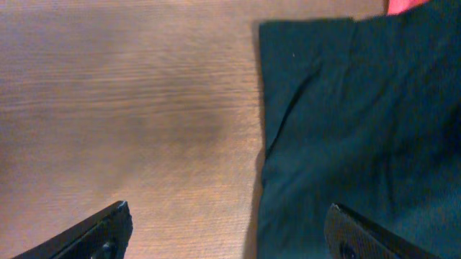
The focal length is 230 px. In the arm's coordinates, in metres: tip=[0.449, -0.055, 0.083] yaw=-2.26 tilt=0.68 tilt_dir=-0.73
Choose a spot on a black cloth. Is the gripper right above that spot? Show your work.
Black cloth: pixel (362, 76)
Where the gripper would land: (224, 201)
Offset right in the image ≈ 0.117 m
Offset up in the image ≈ 0.104 m
Image right, in the arm's axes = (cos(yaw), sin(yaw)) = (cos(-2.26), sin(-2.26)) = (-0.636, -0.772)
Image up, in the arm's axes = (-sin(yaw), cos(yaw)) = (0.772, -0.636)
Move = offset right · image right + offset up · image up = 0.117 · (-0.636, -0.772) + 0.104 · (0.772, -0.636) = (0.006, -0.156) m
Target = tip + move = (0.449, -0.055) + (0.006, -0.156) = (0.455, -0.211) m
Length of the move = √(0.006² + (-0.156)²) = 0.156 m
Lined up (within 0.02 m)? 0.156 ≥ 0.02, so no
